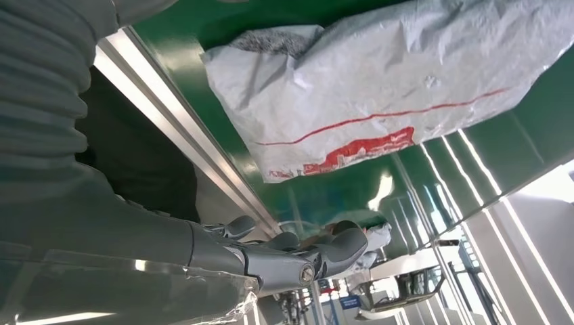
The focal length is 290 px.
Q1. How far from the camera would you say the surface at (202, 189) is?
A1. ~91.6 centimetres

Q2. distance from camera to the surface at (126, 41)?
A2. ~22.4 centimetres

Q3. What is the true 3D distance from the surface at (126, 41) to the surface at (202, 189)?
A3. ~72.6 centimetres

